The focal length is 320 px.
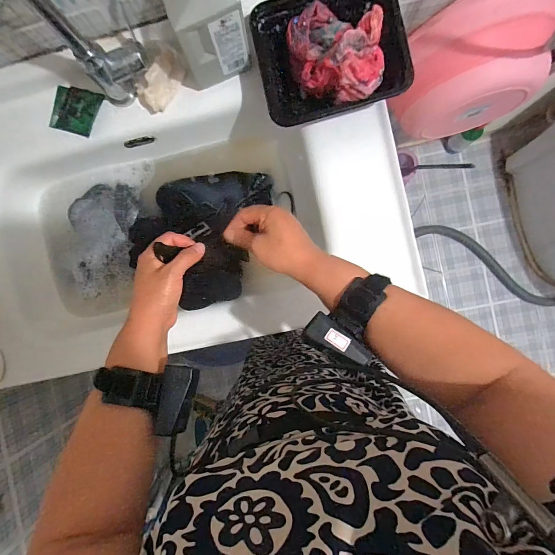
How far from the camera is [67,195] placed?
59.3cm

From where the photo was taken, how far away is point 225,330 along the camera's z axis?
498 millimetres

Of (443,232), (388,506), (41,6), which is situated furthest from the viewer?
(443,232)

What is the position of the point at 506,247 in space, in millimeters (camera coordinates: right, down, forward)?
(877, -112, 1301)

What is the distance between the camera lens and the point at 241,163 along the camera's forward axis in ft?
2.041

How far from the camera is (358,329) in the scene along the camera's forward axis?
336 mm

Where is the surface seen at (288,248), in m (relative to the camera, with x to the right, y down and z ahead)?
(0.010, -0.031, 0.358)

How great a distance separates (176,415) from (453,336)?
10.85 inches

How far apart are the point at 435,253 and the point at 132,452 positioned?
1245 millimetres

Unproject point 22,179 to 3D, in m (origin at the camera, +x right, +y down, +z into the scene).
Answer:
(-0.460, -0.175, 0.560)

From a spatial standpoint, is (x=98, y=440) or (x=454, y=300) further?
(x=454, y=300)

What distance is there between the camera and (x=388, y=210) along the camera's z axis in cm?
52.0

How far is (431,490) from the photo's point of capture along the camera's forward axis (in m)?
0.202

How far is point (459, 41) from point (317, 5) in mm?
354

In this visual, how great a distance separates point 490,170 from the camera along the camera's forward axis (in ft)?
4.217

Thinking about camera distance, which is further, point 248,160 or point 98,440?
point 248,160

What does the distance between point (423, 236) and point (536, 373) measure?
1082mm

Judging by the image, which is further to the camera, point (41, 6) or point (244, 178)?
point (244, 178)

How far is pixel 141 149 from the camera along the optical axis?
587mm

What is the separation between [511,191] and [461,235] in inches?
9.29

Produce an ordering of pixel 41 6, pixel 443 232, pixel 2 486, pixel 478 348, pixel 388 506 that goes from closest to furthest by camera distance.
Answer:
pixel 388 506 → pixel 478 348 → pixel 41 6 → pixel 2 486 → pixel 443 232

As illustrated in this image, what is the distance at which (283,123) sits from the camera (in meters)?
0.480

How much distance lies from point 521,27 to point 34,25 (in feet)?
2.555
